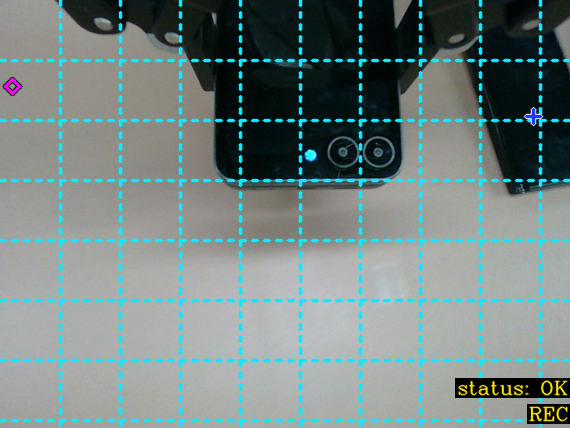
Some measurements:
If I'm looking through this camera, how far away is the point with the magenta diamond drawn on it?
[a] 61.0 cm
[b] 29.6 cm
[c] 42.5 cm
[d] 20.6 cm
b
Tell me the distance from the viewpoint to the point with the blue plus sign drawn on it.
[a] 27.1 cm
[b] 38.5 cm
a
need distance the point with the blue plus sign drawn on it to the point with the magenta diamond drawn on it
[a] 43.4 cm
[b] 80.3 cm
a
